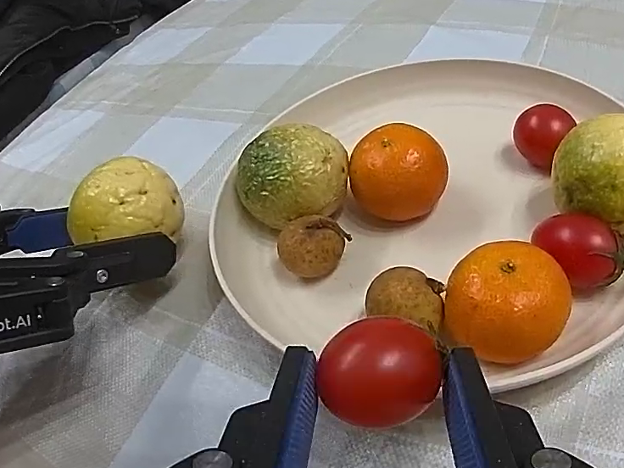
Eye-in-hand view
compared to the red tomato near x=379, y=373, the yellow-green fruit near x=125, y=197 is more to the left in this shot.
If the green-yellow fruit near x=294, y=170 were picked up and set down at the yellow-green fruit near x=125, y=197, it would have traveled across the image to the left.
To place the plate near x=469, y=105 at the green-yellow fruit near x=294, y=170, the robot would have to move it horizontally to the left in the image.
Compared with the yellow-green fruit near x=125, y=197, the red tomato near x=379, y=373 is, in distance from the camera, closer.
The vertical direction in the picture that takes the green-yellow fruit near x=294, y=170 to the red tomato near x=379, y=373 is down.
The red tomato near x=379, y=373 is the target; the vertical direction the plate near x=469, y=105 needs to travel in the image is down.
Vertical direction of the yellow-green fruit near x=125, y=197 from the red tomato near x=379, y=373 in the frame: up
